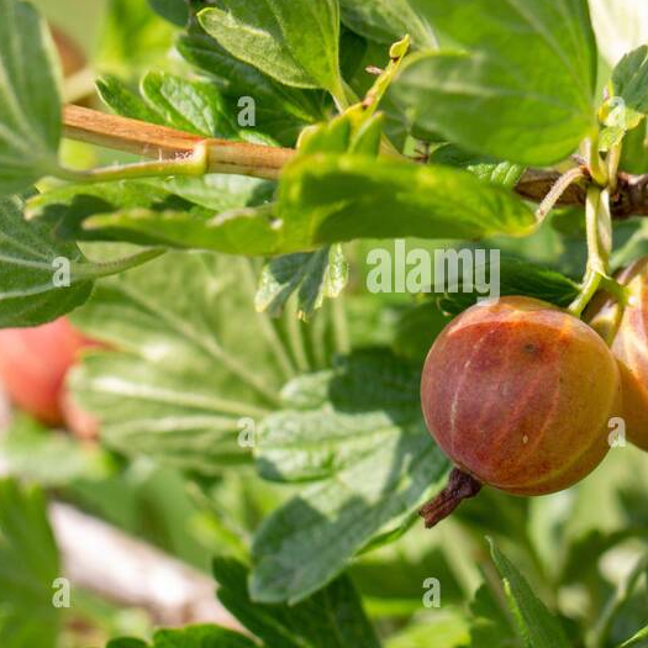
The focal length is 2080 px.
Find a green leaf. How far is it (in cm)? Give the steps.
Location: (337, 209)
Edge pixels: (84, 225), (520, 199)
Size in pixels = sqrt((520 - 84)^2 + (225 - 199)^2) = 437 px
True size: about 3.4 cm
Depth = focal length * true size / size in pixels = 2080 * 3.4 / 437 = 16.2 cm
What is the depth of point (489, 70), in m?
0.160
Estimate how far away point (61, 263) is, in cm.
18.0
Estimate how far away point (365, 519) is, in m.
0.194
